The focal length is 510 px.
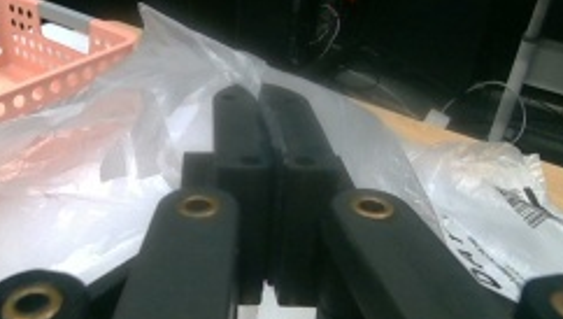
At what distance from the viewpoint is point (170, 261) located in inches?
2.39

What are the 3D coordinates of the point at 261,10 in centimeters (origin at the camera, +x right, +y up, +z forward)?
(-6.9, 50.9, 169.5)

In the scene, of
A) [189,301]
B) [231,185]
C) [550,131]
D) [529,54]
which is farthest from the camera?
[550,131]

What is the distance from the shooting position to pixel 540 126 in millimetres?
1769

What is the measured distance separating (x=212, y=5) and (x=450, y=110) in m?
0.886

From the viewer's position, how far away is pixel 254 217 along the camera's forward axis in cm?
8.2

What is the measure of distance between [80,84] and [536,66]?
5.065 feet

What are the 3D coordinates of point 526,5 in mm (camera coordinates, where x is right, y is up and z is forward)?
(714, 454, 1546)

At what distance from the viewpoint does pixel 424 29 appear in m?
1.846

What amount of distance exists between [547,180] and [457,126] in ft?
4.567

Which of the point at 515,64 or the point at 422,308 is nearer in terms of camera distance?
the point at 422,308

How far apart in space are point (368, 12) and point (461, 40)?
0.419 metres

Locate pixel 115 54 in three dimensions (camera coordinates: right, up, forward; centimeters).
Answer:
(-13.2, 8.3, 38.2)

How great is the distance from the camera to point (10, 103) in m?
0.322

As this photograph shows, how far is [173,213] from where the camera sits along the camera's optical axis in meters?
0.070

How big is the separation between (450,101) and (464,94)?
51mm

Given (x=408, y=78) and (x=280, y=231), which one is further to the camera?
(x=408, y=78)

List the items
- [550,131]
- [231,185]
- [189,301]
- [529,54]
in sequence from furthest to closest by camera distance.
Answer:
[550,131] > [529,54] > [231,185] > [189,301]

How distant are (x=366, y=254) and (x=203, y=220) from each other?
0.021 meters

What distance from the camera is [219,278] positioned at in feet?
0.193

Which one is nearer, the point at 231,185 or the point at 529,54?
the point at 231,185

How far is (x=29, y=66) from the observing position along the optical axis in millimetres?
496

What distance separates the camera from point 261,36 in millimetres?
1751
